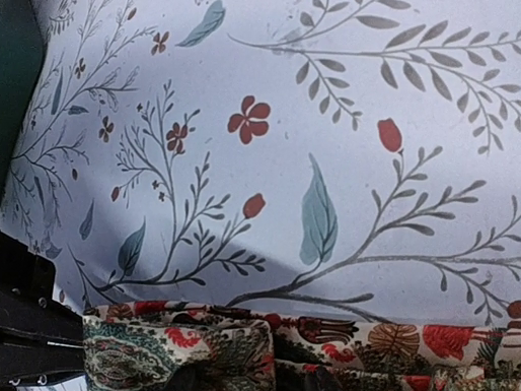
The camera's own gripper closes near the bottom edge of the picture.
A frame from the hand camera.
In this image, the fabric at 444,387 sits on the gripper's right.
The fabric at 444,387 lies at roughly 67 mm from the camera.
